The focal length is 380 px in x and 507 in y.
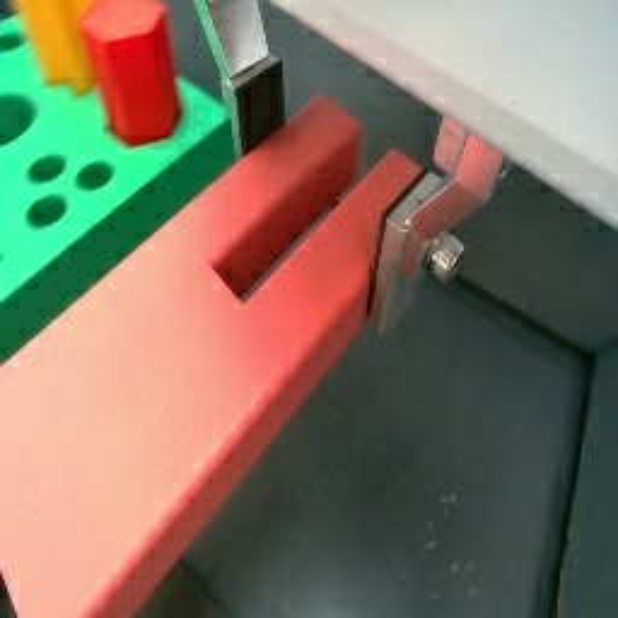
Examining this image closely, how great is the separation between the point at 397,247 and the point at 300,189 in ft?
0.165

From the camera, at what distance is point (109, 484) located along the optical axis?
0.096 m

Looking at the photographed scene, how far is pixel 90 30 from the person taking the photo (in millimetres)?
213

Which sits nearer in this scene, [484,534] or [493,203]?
[484,534]

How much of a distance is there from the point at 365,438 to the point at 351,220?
11.1cm

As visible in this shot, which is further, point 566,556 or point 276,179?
point 566,556

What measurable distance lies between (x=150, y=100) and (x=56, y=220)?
8.1 centimetres

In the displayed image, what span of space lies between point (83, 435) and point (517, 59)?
0.383 ft

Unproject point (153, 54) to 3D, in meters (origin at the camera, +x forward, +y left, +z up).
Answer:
(0.221, 0.088, 0.113)

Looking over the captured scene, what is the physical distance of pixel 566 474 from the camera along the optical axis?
20.4cm

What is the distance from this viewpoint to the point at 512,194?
23.9 centimetres

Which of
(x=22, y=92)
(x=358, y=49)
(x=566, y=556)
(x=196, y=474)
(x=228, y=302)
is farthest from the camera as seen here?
(x=22, y=92)

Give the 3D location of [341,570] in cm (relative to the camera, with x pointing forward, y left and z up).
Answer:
(18.0, -1.9, -9.4)

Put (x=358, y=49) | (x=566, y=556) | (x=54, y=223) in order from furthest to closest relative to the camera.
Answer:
(x=54, y=223), (x=566, y=556), (x=358, y=49)

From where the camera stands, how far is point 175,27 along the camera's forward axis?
351mm

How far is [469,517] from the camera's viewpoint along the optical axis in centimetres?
19.2

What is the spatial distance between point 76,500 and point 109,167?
189mm

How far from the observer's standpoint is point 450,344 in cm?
24.1

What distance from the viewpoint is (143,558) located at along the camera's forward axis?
0.301 feet

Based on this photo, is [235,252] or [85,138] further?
[85,138]

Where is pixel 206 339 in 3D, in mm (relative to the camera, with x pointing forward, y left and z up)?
(115, 29, -7)

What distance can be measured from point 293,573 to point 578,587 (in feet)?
0.418

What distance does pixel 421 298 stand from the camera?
25.8 cm
